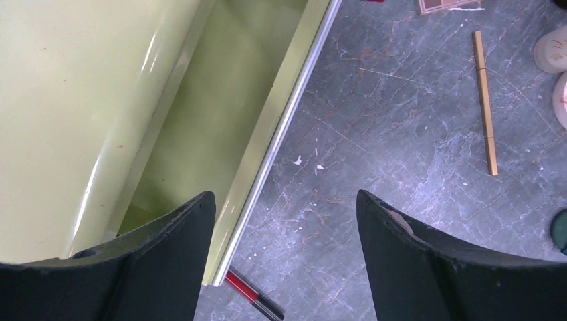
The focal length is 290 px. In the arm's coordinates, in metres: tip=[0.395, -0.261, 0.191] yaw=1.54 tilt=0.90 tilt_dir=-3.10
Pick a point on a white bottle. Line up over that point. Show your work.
White bottle: at (549, 50)
Spot straight below the gripper: (299, 179)
Gap right in the picture ≈ 0.249 m
Gap up in the picture ≈ 0.128 m
Picture right, in the arm's axes = (cos(yaw), sin(yaw)) = (cos(1.54), sin(1.54)) = (0.031, 1.000)
Picture up, in the arm's axes = (-sin(yaw), cos(yaw)) = (-1.000, 0.031)
Move = gap right × picture right + gap up × picture up = 0.249 × (0.031, 1.000) + 0.128 × (-1.000, 0.031) = (-0.120, 0.253) m
New position = tip + move = (0.395, -0.261) + (-0.120, 0.253) = (0.275, -0.008) m
Distance to move = √((-0.120)² + 0.253²) = 0.280 m
Lined up before the move (within 0.02 m)? 0.280 ≥ 0.02, so no
